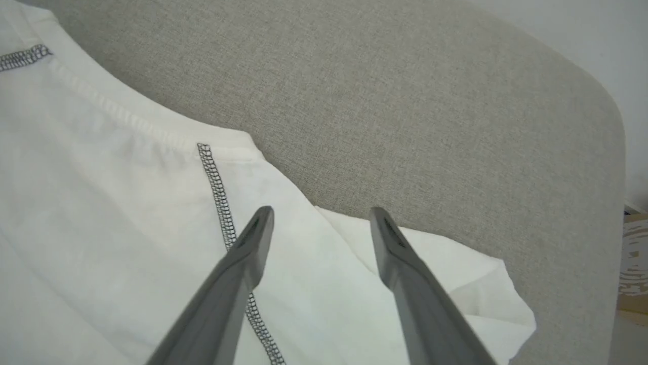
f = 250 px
**From the camera, how far is the surface at (231, 53)?**
Close to 19.3 centimeters.

**For this image, determine the depth of the shirt at pixel (100, 203).**
Estimated at 14.3 centimeters.

**Can you tell if the surface at (509, 129) is more than 30 centimeters away from the camera?**
Nope

